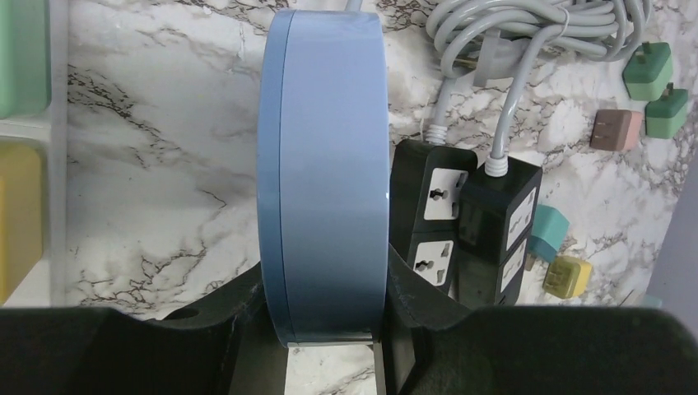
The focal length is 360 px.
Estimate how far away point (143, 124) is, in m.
0.162
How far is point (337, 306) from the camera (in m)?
0.083
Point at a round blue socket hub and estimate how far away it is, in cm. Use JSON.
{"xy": [323, 143], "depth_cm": 7.3}
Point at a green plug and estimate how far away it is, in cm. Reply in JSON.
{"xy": [648, 72], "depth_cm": 35.7}
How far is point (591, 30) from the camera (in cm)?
24.7
